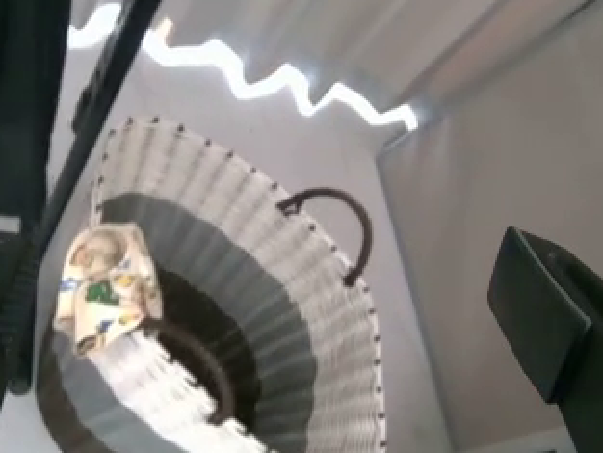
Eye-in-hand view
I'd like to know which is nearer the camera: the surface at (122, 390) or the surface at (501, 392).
the surface at (122, 390)

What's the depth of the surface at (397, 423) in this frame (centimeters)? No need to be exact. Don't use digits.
one hundred thirty-nine centimetres

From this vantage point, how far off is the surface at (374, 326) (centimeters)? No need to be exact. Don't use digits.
eighty-five centimetres

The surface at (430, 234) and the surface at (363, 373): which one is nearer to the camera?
the surface at (363, 373)

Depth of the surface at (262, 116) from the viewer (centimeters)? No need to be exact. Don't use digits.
one hundred fifty-six centimetres

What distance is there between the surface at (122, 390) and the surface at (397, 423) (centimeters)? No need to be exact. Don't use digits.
eighty-three centimetres

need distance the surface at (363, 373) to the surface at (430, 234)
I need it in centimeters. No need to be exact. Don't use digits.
seventy-eight centimetres

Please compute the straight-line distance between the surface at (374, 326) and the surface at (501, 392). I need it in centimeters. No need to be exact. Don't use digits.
sixty-four centimetres

